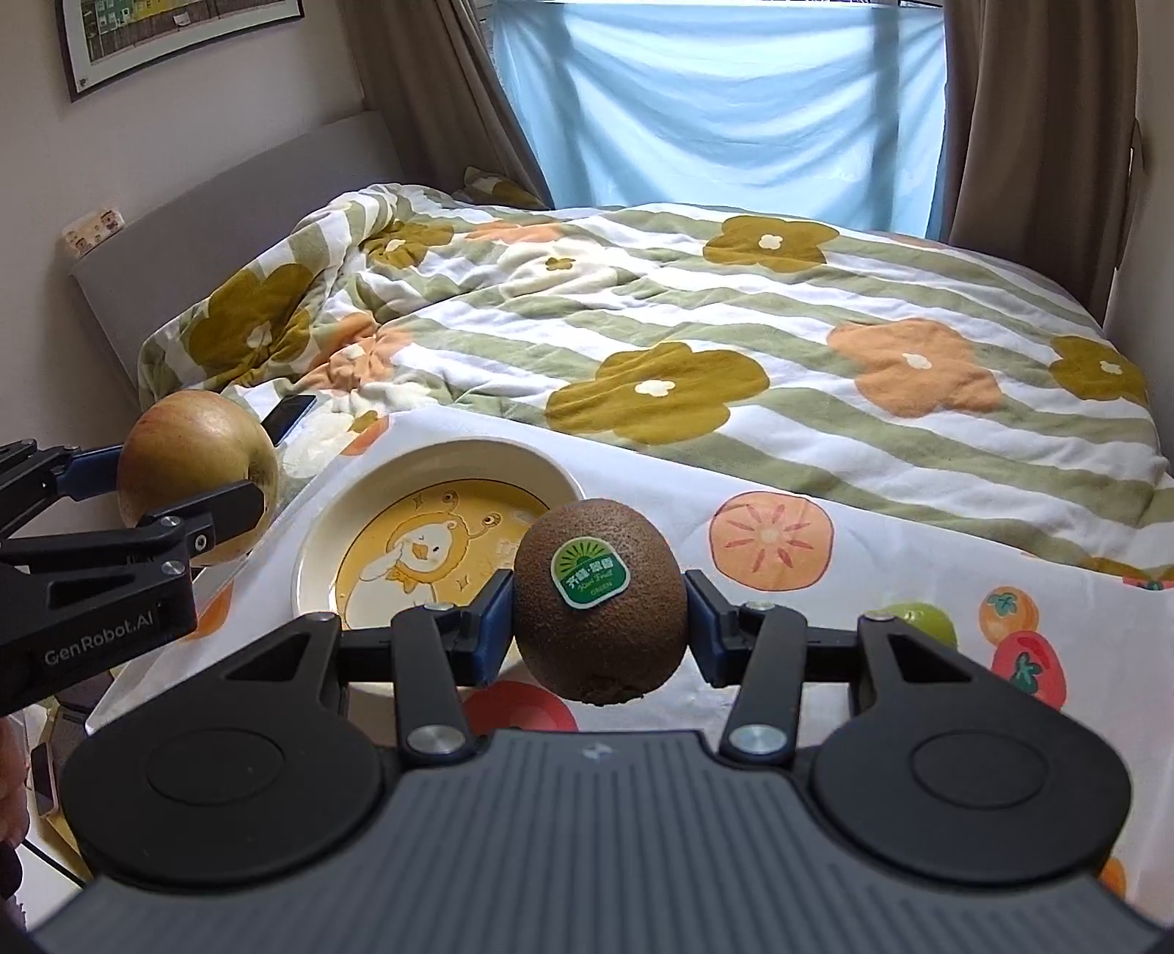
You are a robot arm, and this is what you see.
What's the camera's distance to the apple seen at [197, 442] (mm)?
155
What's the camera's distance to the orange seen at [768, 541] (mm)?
330
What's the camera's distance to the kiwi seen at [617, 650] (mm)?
115
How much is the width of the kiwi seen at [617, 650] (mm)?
40
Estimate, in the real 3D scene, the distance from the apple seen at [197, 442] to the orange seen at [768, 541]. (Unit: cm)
31.0
